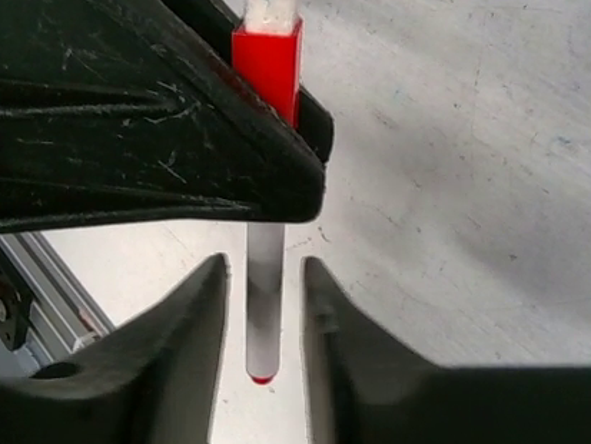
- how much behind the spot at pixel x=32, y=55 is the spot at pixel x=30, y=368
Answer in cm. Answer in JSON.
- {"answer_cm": 35.8}
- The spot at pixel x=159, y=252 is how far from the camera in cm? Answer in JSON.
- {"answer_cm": 29.8}
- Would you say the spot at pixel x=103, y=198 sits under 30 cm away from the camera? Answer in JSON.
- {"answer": true}
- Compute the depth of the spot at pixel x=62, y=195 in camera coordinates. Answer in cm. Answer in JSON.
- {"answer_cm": 10.8}
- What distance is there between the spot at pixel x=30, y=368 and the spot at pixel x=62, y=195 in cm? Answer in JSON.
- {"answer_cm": 40.4}
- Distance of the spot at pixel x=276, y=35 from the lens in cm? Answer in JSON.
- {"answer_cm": 10.6}
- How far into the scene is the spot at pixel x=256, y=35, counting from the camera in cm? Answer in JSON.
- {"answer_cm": 10.6}
